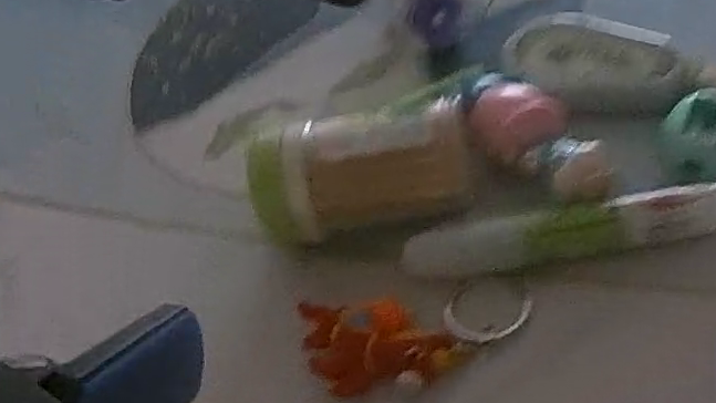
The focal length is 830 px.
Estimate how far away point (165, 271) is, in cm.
31.0
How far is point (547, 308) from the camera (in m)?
0.272
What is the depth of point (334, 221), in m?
0.302
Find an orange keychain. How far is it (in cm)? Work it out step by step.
Position in the image: (376, 349)
Edges: (381, 299), (383, 386)
Size in pixels = √((383 − 381)² + (386 − 299)²) = 87 px
Physical size ≈ 2.9 cm
Depth = focal length × physical size / size in pixels = 830 × 2.9 / 87 = 27.7 cm
